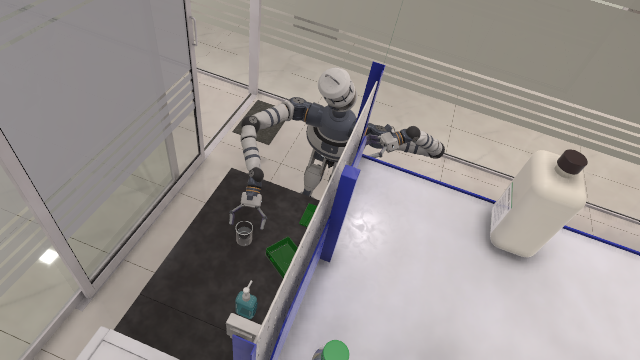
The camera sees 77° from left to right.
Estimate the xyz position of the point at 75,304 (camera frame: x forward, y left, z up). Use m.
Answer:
(2.270, 1.373, -0.699)

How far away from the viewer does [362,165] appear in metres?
1.157

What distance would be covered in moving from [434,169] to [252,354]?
10.359ft

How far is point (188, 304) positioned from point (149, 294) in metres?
0.158

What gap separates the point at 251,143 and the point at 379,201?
903 mm

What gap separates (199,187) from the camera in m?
2.966

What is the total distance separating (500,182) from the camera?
347.1 cm

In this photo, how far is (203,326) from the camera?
1531 millimetres

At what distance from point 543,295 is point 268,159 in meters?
2.520

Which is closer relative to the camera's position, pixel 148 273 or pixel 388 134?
pixel 388 134

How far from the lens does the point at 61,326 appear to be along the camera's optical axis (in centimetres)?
220.5

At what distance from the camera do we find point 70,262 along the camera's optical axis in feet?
6.666

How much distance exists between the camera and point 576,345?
88.5 centimetres

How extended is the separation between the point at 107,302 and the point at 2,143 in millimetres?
1220

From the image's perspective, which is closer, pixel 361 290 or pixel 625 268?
pixel 361 290

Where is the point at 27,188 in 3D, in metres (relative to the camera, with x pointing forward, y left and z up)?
(1.615, 1.168, -0.034)

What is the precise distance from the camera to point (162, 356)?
105.4 centimetres

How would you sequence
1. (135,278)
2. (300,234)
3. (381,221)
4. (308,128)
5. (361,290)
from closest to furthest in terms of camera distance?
(361,290), (381,221), (300,234), (308,128), (135,278)

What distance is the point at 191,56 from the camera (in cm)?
244.2

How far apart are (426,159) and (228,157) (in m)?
1.685

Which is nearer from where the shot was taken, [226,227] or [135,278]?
[226,227]

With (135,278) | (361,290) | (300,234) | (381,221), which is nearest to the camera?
(361,290)

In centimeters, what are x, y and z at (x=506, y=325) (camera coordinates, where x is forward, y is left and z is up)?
(89.2, -41.2, -32.1)
